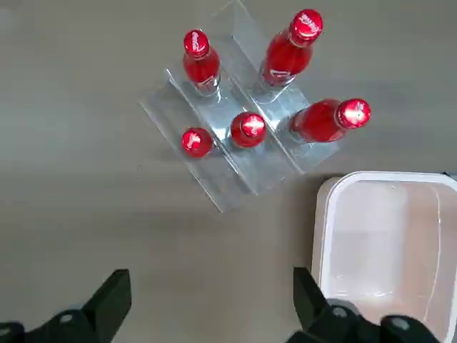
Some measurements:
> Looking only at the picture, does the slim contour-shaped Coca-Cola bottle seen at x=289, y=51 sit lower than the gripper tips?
No.
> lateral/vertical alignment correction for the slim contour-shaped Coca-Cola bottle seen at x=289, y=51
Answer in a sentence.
The in-plane displacement between the gripper axis and the slim contour-shaped Coca-Cola bottle seen at x=289, y=51 amounts to 2.8 inches right and 6.5 inches up.
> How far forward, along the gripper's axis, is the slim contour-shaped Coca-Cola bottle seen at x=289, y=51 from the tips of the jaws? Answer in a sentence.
The forward offset of the slim contour-shaped Coca-Cola bottle seen at x=289, y=51 from the gripper's fingertips along the gripper's pointing direction is 6.2 inches.
